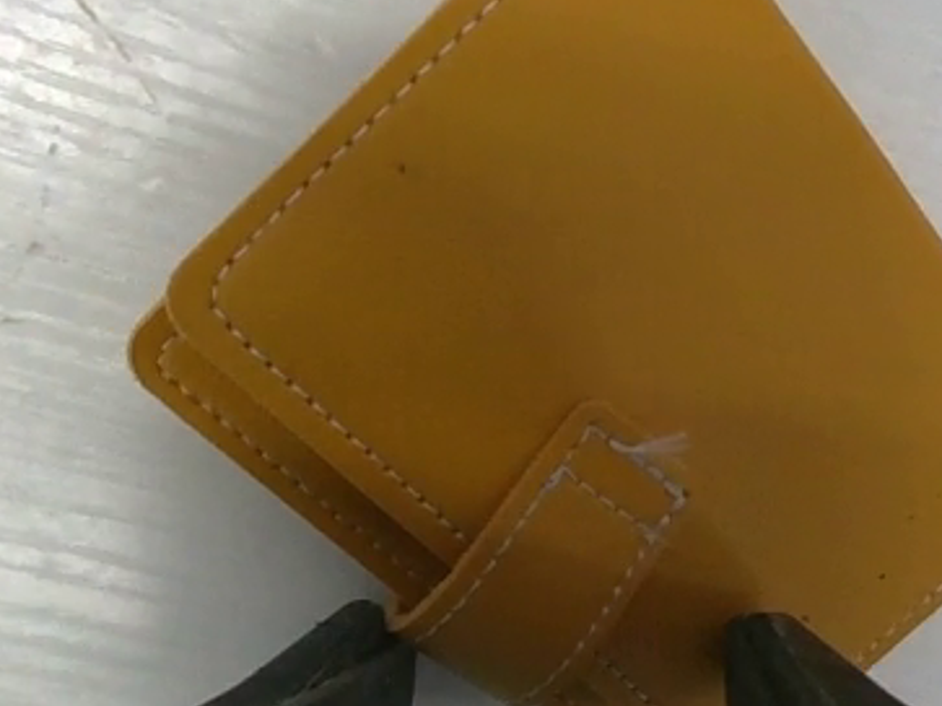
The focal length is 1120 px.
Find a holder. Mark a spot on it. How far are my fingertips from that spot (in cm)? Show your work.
Where the fingertips would meet: at (564, 631), depth ≈ 14.9 cm
Holder: at (608, 266), depth ≈ 12.3 cm
Ahead = object depth − fingertip depth = 12.3 − 14.9 = -2.6 cm
Right of the fingertips ≈ 0.5 cm
Down from the fingertips ≈ -4.3 cm
Total distance = √(ahead² + right² + down²) = √((-2.6)² + 0.5² + (-4.3)²) = 5.0 cm
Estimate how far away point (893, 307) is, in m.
0.13
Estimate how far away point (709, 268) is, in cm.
12.6
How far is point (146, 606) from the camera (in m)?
0.14
